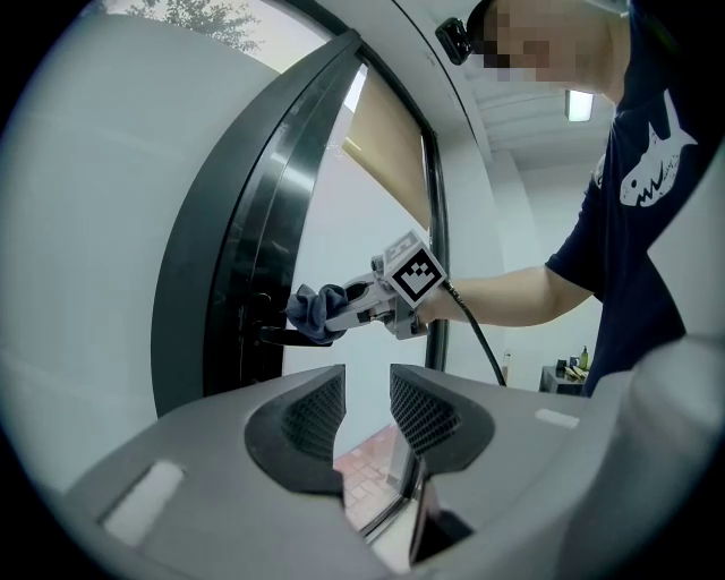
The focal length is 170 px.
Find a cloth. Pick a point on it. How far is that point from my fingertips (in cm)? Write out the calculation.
Where the fingertips would meet: at (375, 365), depth ≈ 11.0 cm
Cloth: at (308, 310), depth ≈ 22.1 cm
Forward = object depth - fingertip depth = 22.1 - 11.0 = 11.1 cm
Right of the fingertips ≈ -8.2 cm
Down from the fingertips ≈ -2.1 cm
Straight-line distance = √(forward² + right² + down²) = √(11.1² + (-8.2)² + (-2.1)²) = 14.0 cm
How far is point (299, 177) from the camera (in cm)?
29.1
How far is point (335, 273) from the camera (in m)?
0.374
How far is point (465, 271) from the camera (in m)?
0.832
